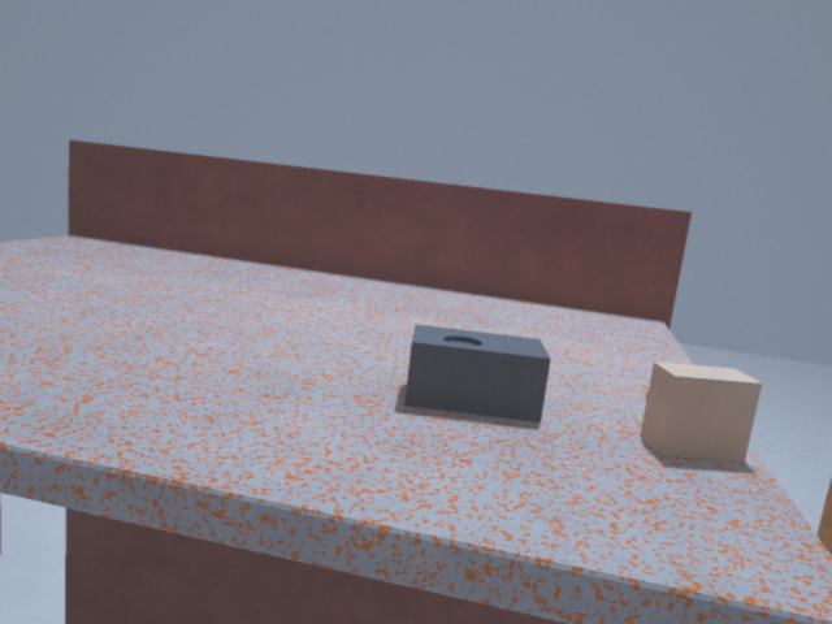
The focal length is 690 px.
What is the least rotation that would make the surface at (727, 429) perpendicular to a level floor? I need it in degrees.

0

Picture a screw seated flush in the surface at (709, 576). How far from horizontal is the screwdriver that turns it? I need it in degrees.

90

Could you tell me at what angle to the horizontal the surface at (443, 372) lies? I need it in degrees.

90

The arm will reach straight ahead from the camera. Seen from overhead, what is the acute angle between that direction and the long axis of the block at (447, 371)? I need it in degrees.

89

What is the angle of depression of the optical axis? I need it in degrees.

12

